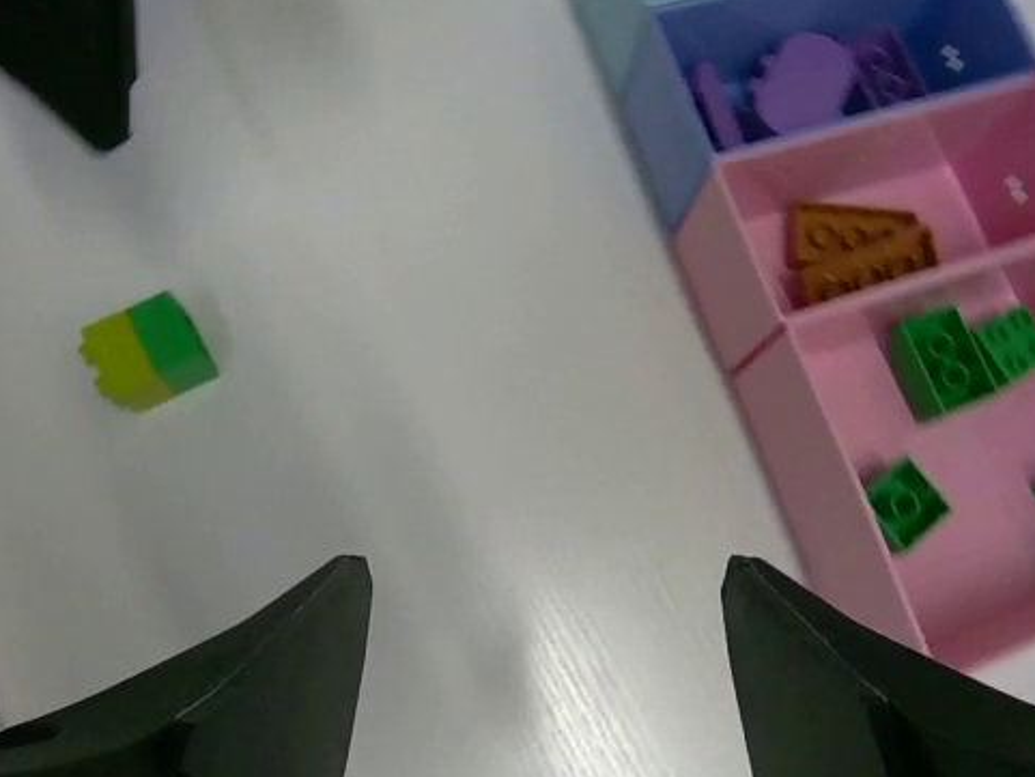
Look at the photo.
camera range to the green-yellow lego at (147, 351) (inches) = 13
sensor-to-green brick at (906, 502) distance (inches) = 15
